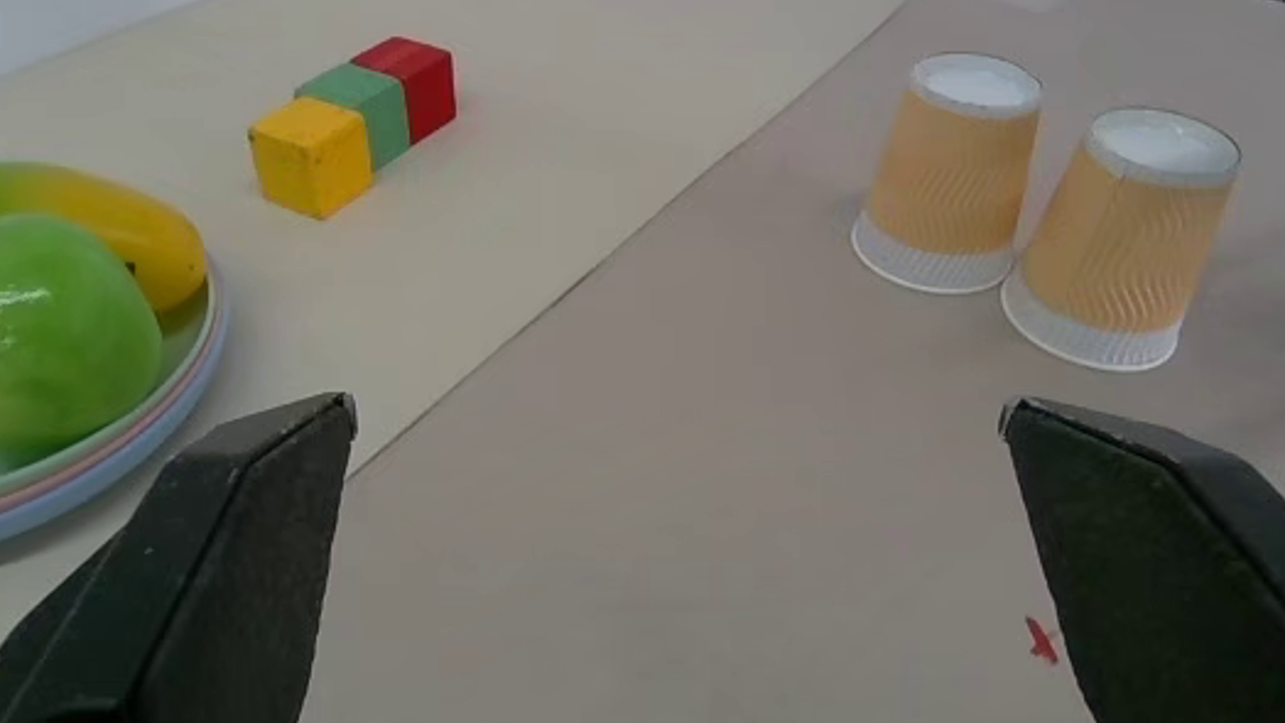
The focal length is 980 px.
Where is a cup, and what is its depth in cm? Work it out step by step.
Location: (935, 224)
Opposite edges: (923, 291), (968, 55)
Size in pixels = √((968 − 923)² + (291 − 55)²) = 240 px
True size ≈ 10.2 cm
Depth = focal length × true size ÷ size in pixels = 980 × 10.2 ÷ 240 = 41.6 cm
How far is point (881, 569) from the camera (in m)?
0.310
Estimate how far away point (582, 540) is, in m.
0.320
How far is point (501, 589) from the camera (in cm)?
30.4
